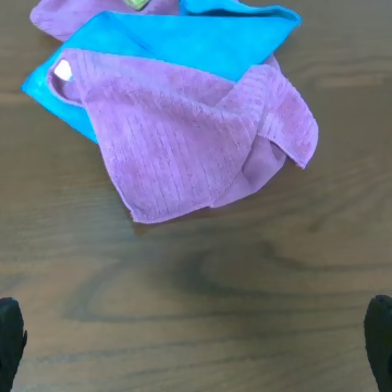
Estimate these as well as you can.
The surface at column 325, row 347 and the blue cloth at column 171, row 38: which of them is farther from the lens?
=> blue cloth at column 171, row 38
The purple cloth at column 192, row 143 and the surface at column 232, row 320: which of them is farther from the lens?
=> purple cloth at column 192, row 143
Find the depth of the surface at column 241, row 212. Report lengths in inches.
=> 13.2
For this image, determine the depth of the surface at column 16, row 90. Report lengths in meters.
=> 0.367
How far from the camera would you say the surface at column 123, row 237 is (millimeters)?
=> 309
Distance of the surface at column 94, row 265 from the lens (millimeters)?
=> 295
